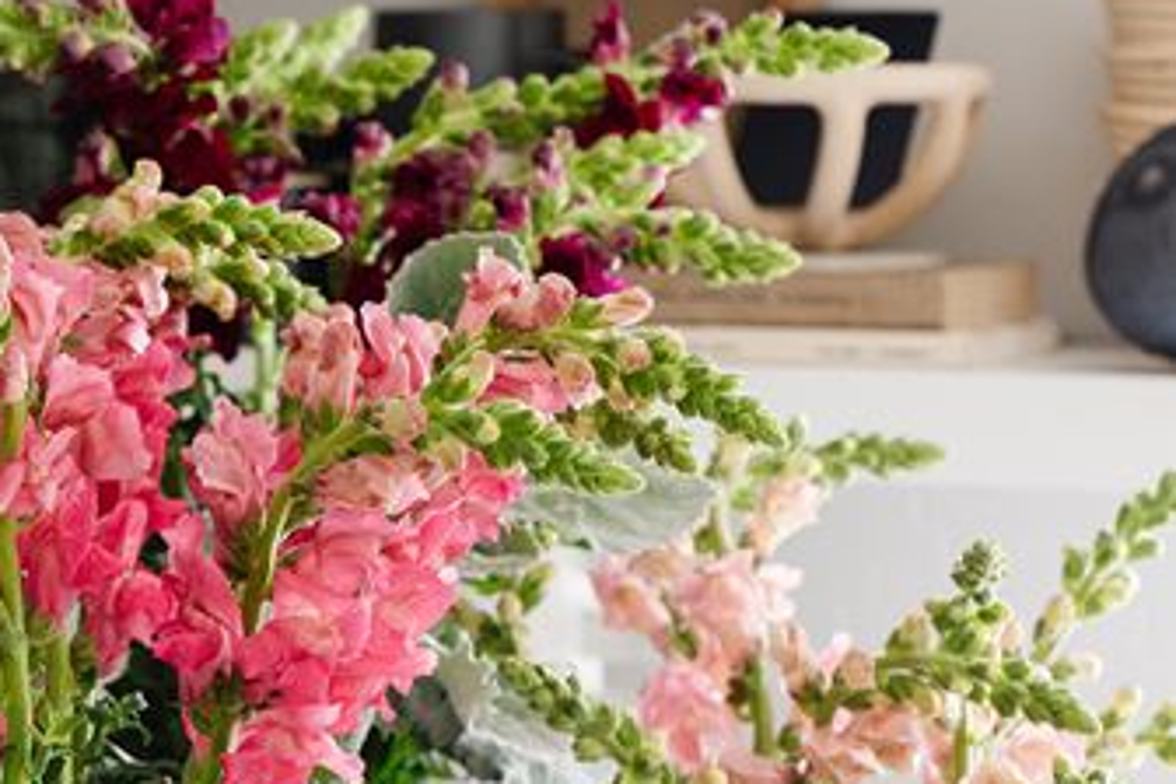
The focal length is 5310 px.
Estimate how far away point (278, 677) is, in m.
1.634
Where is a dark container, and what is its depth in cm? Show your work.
Pixel: (481, 36)
Opposite edges: (372, 26), (575, 57)
Size in pixels = sqrt((575 - 372)^2 + (57 - 26)^2) = 205 px
True size: about 11.6 cm
Distance from the camera = focal length * true size / size in pixels = 5310 * 11.6 / 205 = 300.5 cm
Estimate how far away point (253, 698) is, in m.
1.640
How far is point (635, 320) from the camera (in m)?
1.648
